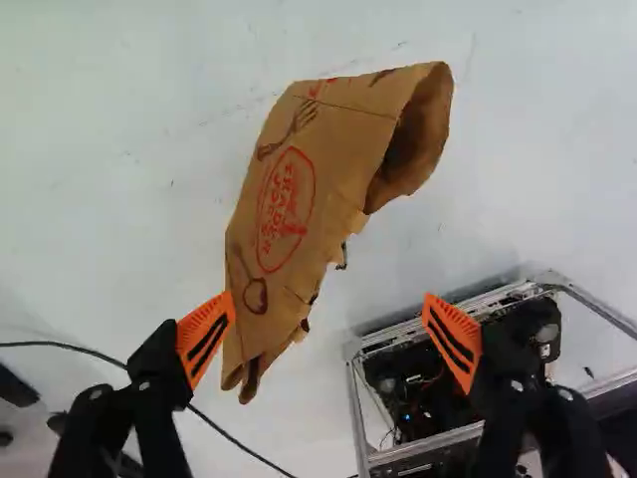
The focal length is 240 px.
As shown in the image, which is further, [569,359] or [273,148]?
[569,359]

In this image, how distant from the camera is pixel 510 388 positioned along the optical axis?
0.340 ft

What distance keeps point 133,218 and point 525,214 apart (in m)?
0.881

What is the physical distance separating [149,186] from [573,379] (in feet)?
4.725

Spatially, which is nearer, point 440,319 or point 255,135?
point 440,319

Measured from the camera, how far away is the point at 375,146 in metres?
0.192

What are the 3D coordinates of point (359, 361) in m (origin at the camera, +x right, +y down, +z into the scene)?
(0.081, 0.290, 0.609)

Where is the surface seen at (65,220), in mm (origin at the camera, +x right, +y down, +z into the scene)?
(-565, -60, 496)

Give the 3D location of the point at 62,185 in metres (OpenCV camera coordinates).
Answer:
(-0.537, -0.127, 0.465)

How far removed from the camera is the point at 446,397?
54.9 cm

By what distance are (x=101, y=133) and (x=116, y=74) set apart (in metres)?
0.111

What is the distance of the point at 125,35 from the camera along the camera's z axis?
370mm

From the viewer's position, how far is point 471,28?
39.4 centimetres

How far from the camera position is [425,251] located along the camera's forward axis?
583 millimetres

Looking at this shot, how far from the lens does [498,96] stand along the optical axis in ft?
1.452

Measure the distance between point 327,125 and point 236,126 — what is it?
11.05 inches

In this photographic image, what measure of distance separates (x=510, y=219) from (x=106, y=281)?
3.199 feet

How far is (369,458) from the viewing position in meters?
0.394

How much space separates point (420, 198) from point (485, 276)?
30.0 cm

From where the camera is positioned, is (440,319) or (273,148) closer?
(440,319)

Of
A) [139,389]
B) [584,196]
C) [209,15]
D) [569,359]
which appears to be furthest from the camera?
[569,359]

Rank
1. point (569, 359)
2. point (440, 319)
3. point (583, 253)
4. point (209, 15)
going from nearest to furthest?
point (440, 319)
point (209, 15)
point (583, 253)
point (569, 359)

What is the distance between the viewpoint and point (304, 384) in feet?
2.552
